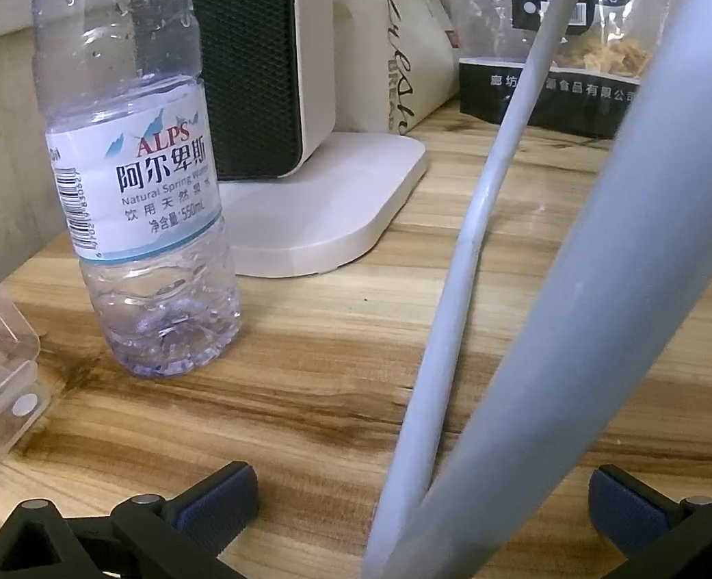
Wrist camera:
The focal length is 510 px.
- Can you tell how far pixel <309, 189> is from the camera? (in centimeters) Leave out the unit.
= 30.7
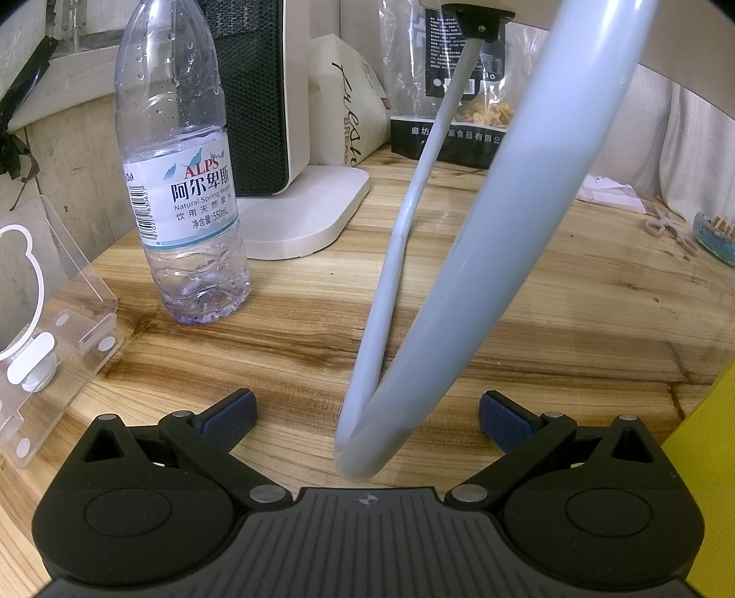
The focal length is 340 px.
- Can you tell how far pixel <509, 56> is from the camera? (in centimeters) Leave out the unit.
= 42.9
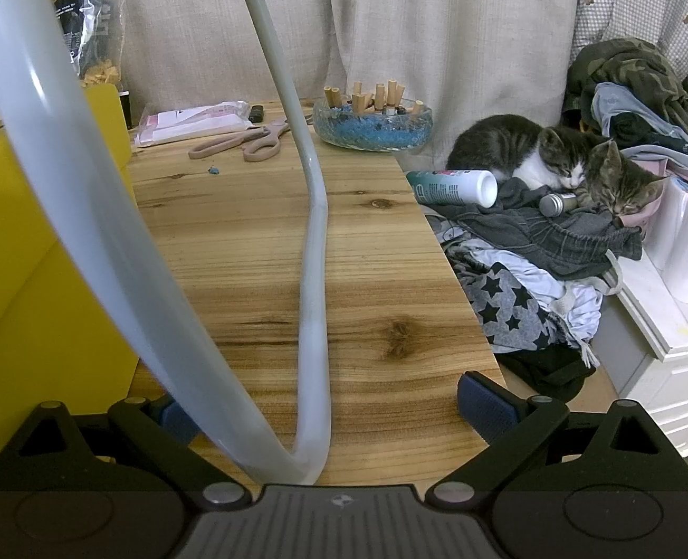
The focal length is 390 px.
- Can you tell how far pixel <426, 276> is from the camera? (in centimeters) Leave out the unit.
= 22.2
